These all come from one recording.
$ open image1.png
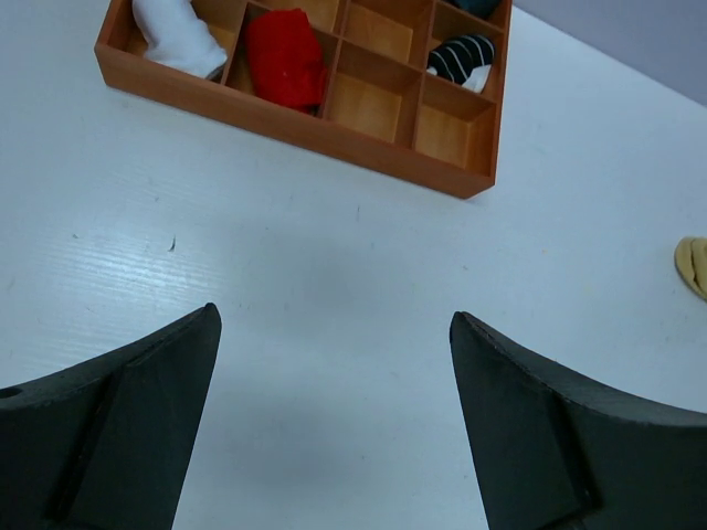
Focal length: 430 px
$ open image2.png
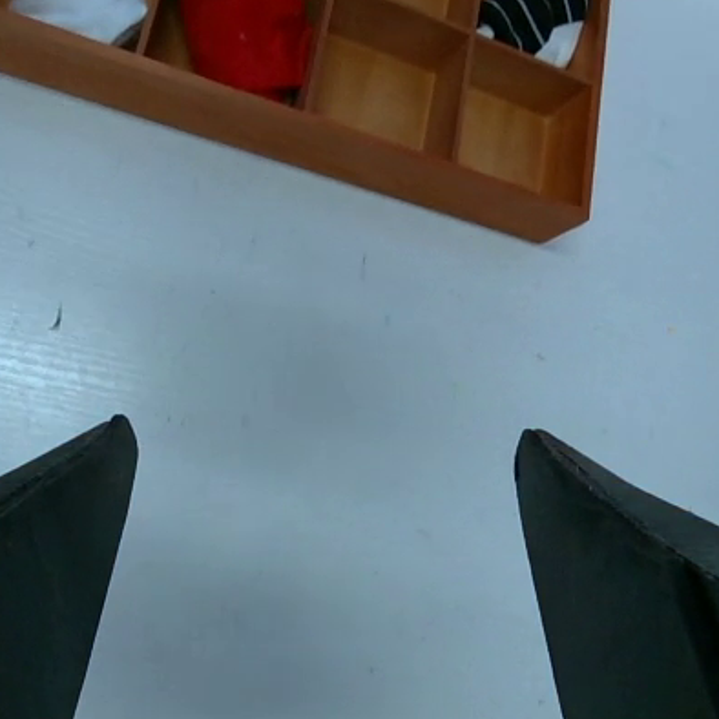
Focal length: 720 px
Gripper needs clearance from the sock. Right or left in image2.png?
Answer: left
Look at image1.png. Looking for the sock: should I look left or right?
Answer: right
